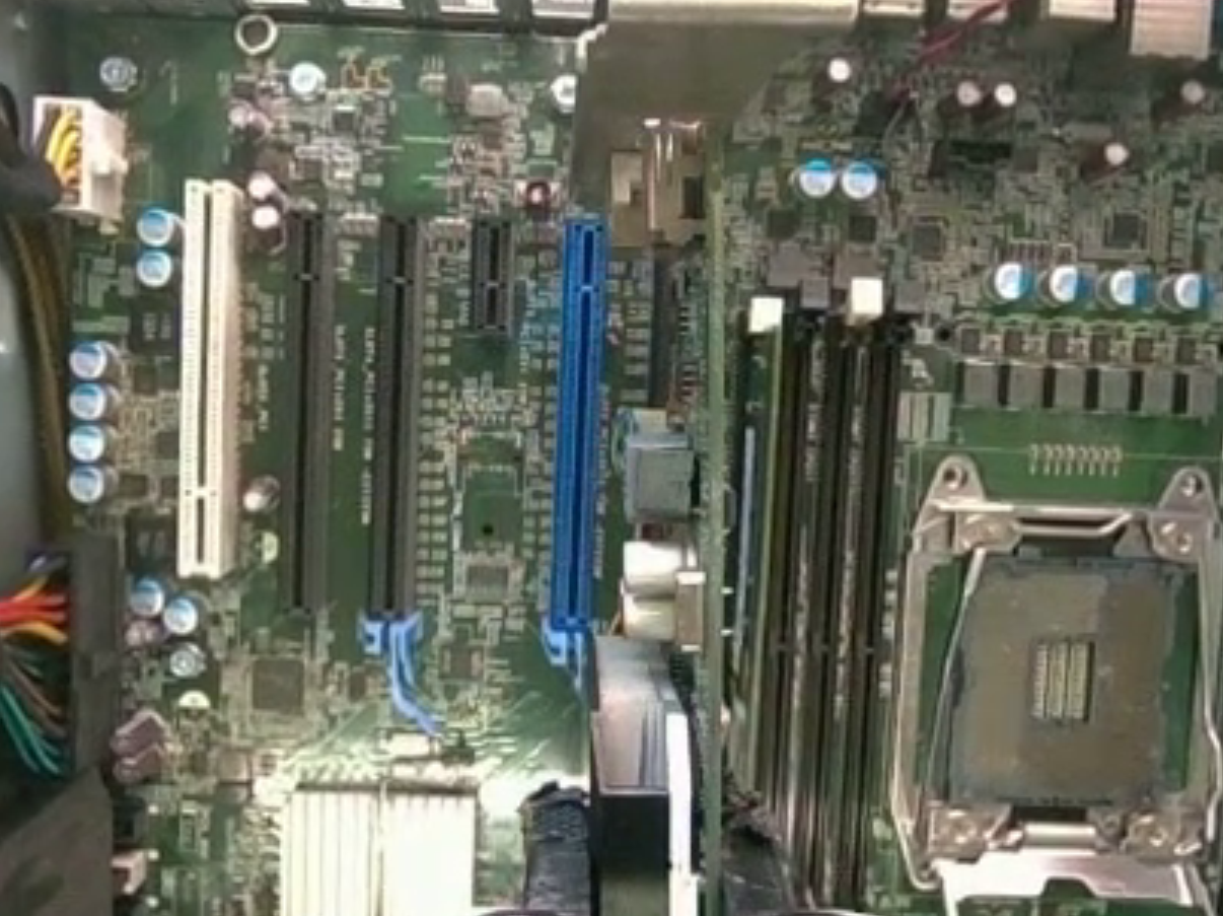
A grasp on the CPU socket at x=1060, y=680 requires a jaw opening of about 7.6 cm.
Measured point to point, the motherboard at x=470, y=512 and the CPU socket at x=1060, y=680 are 14.3 cm apart.
